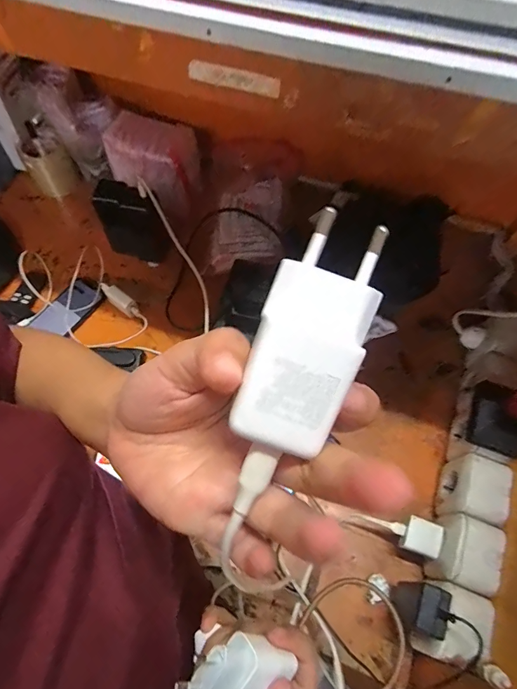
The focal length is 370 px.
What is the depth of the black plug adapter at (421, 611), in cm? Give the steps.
Edges: (389, 597), (451, 597)
Actual span ≈ 6.9 cm
Span in the image = 451 - 389 = 62 px
Depth = focal length × actual span / span in the image = 370 × 6.9 / 62 = 41.2 cm
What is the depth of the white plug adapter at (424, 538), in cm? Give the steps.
Edges: (404, 529), (442, 545)
Actual span ≈ 5.2 cm
Span in the image = √((442 - 404)² + (545 - 529)²) = 41 px
Depth = focal length × actual span / span in the image = 370 × 5.2 / 41 = 46.9 cm
